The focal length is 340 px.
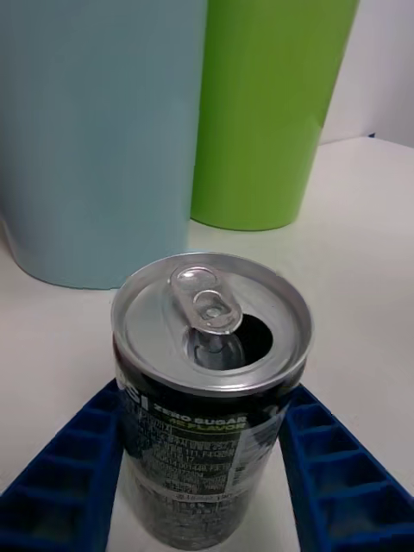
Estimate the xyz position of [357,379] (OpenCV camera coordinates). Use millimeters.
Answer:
(91, 61, 202)

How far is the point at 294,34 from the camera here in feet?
0.80

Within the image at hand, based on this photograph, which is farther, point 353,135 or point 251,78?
point 353,135

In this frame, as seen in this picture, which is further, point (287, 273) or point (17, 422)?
point (287, 273)

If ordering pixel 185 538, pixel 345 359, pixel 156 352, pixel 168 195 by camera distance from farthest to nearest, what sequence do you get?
pixel 168 195
pixel 345 359
pixel 185 538
pixel 156 352

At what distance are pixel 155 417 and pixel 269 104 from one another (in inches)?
10.35

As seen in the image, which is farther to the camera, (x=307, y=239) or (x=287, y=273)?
(x=307, y=239)

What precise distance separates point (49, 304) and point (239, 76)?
22.2cm

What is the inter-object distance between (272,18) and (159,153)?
131 mm

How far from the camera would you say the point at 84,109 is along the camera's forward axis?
0.591 feet

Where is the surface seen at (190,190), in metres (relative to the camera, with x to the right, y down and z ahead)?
(-0.012, -0.069, 0.268)

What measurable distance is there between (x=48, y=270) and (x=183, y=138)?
0.441ft

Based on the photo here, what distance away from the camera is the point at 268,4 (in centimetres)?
23.1

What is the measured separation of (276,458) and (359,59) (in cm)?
66.7

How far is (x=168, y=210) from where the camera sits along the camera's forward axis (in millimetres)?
246

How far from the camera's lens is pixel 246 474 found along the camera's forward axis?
104 mm

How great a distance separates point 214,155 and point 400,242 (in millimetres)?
215

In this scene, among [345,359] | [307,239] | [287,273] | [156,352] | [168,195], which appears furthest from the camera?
[307,239]

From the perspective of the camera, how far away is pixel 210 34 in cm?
24.5

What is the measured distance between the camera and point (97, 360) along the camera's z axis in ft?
0.67

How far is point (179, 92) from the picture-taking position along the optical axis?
20.4 cm

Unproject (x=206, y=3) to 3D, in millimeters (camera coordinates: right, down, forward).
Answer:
(1, -162, 198)

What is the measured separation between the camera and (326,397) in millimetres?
190
